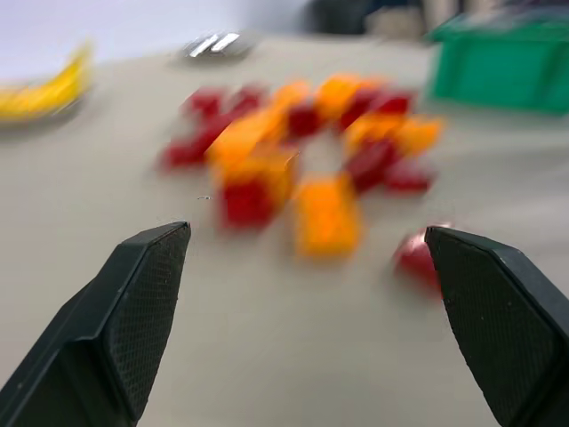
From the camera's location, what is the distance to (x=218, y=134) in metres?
0.301

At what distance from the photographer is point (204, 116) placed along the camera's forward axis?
38.0 cm

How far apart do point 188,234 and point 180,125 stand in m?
0.321

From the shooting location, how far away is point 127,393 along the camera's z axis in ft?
0.206

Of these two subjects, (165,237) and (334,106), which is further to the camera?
(334,106)

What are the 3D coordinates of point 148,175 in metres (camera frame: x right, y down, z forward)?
(-0.116, -0.033, 0.299)

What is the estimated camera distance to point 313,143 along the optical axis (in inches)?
13.22

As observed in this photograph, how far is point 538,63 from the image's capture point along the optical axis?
0.369 meters

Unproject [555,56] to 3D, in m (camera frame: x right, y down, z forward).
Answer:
(0.279, -0.163, 0.357)

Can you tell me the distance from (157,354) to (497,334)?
2.79 inches

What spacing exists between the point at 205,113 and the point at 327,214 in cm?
21.8

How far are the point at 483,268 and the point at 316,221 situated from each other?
0.143 meters

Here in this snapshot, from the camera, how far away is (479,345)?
75mm

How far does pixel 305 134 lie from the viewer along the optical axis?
1.139ft

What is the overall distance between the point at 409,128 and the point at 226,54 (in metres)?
0.473

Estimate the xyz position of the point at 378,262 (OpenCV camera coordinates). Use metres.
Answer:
(0.055, 0.028, 0.204)

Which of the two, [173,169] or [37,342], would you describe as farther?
[173,169]

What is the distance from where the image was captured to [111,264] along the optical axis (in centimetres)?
6.9

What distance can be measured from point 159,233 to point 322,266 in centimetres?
13.1

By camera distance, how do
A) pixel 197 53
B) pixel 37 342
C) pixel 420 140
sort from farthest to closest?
pixel 197 53 > pixel 420 140 > pixel 37 342

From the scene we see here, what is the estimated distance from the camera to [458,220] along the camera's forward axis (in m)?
0.235

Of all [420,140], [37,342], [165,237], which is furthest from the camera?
[420,140]

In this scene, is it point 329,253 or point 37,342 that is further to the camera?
point 329,253
